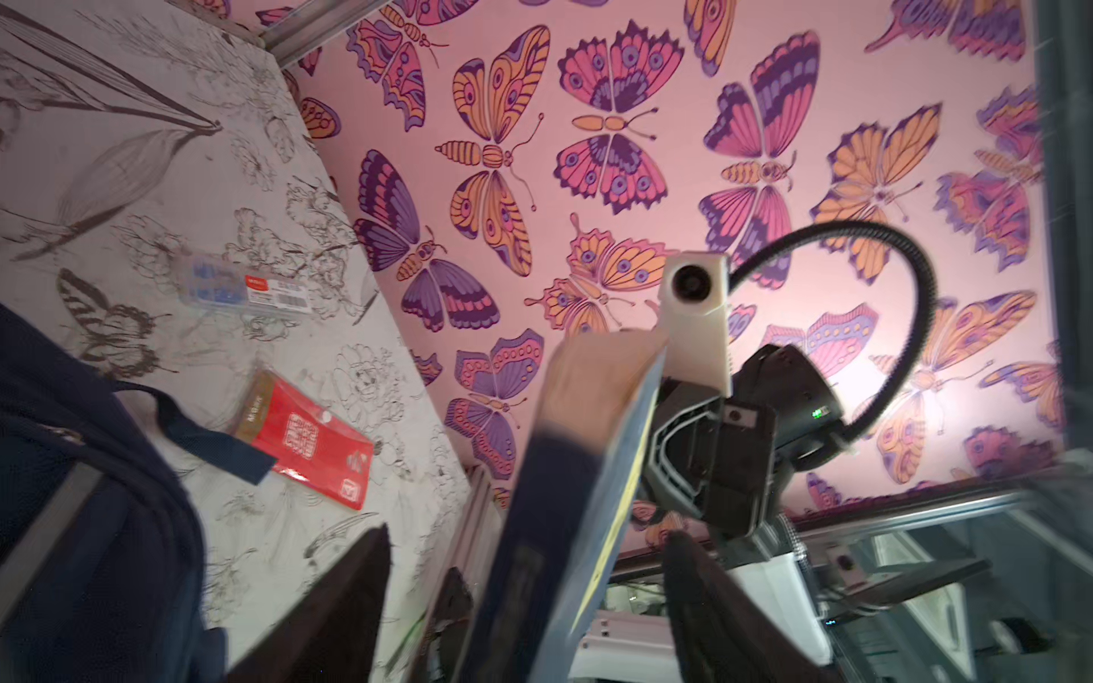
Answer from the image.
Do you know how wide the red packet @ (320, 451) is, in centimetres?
Around 7.6cm, I'd say.
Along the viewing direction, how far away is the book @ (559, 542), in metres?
Somewhere near 0.076m.
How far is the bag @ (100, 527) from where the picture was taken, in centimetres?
The depth is 16.9cm.
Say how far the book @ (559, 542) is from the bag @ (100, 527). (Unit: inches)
Straight line: 8.7in.
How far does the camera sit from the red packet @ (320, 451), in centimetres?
The depth is 40.0cm.
